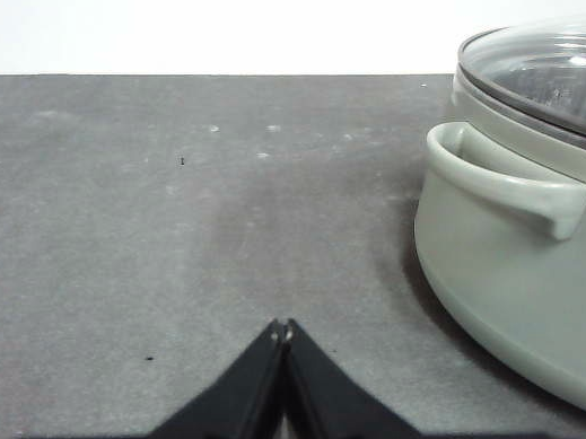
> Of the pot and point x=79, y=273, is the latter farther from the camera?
Yes.
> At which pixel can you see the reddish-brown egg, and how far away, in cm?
Reddish-brown egg not visible.
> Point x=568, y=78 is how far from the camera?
33.6 cm.
